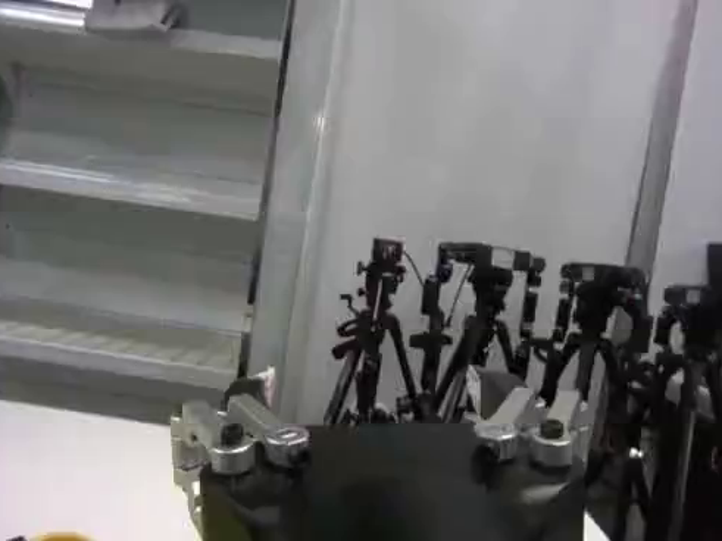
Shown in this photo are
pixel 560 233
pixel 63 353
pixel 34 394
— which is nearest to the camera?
pixel 63 353

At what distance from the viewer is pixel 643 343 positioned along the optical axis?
1038 mm

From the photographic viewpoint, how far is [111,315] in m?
1.38

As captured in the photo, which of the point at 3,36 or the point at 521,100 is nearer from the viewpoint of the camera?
the point at 3,36

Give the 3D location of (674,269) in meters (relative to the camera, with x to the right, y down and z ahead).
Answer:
(1.023, -0.002, 1.570)

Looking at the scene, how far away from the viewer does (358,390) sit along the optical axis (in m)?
1.03

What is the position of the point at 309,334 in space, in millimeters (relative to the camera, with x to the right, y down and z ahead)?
(-164, 204, 1553)

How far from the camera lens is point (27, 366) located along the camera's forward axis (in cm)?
139.4

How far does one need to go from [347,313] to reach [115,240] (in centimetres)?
72.2

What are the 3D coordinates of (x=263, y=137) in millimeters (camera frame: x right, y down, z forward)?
(-277, -380, 1402)

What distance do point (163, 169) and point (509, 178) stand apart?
1.06 meters

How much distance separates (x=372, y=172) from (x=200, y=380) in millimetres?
870

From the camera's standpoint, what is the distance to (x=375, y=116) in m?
1.57

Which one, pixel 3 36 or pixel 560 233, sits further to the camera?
pixel 560 233

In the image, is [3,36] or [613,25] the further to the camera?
[613,25]

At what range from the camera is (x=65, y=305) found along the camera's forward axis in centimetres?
141.4

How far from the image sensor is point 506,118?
156.5cm

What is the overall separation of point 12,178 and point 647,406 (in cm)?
148.2

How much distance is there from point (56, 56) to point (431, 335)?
45.66 inches

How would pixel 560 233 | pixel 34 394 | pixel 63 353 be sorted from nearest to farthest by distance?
1. pixel 63 353
2. pixel 34 394
3. pixel 560 233

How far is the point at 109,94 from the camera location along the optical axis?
1.41 meters

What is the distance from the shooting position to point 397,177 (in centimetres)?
158.0

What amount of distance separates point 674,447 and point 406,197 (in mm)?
989
